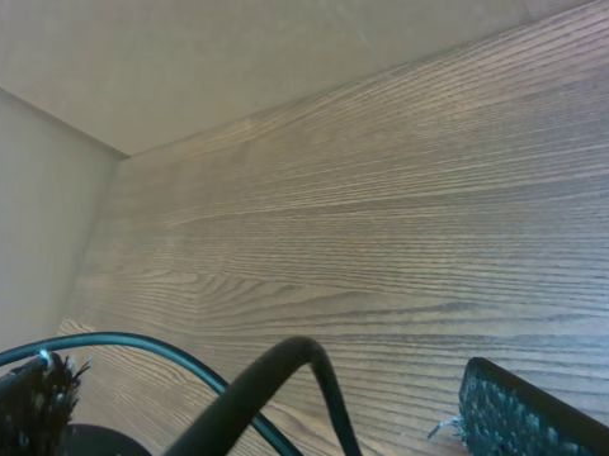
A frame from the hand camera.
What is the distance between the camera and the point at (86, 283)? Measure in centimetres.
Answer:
82.4 cm
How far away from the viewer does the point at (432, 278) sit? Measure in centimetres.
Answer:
35.3 cm
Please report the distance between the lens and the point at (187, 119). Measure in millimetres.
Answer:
694 mm
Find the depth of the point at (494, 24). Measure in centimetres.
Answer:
39.1 cm
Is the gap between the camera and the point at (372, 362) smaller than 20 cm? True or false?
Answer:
false
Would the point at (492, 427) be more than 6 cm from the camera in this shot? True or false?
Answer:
true
